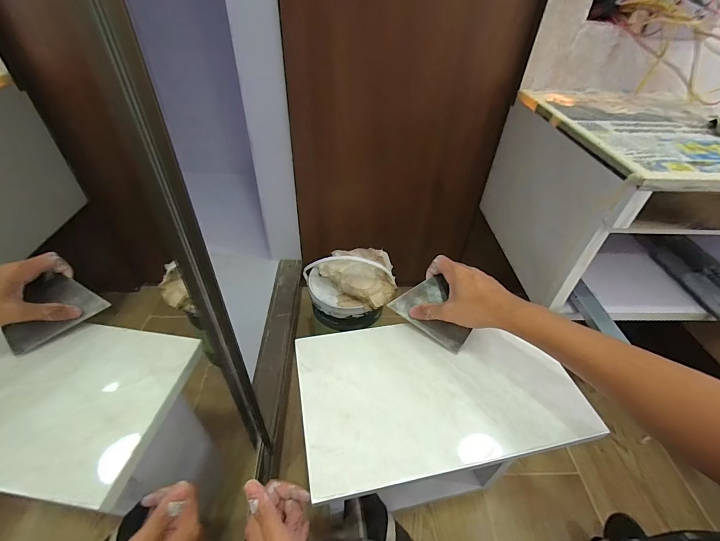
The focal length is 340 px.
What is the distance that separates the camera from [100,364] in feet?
1.478

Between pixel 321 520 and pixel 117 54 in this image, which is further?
pixel 321 520

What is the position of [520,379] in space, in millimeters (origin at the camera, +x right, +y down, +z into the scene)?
(208, 141, 443)

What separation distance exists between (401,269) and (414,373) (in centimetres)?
51.7

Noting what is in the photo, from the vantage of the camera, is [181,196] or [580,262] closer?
[181,196]

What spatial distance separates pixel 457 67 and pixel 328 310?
0.535 meters

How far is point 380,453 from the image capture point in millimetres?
371

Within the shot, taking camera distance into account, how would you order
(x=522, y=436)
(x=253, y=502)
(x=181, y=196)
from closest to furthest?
(x=181, y=196)
(x=253, y=502)
(x=522, y=436)

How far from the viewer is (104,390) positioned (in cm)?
42.1

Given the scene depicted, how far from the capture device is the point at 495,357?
1.533 feet

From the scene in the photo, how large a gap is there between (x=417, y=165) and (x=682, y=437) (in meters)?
0.641

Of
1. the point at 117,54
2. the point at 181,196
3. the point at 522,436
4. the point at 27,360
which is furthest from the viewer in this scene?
the point at 27,360

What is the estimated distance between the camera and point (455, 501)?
63.1 centimetres

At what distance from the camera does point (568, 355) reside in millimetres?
345

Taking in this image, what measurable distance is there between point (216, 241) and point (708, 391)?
99.0cm

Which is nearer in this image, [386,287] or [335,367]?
[335,367]

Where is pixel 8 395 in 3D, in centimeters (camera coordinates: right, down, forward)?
(-42.5, 15.1, 41.4)

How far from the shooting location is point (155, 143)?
0.744ft

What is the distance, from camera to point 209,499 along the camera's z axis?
60.5 cm

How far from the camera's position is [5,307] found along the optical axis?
414 millimetres

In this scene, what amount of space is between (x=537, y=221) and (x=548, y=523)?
54.3 centimetres

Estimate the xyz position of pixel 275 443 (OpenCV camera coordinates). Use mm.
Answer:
(-149, 306, 603)

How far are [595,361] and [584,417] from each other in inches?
4.94
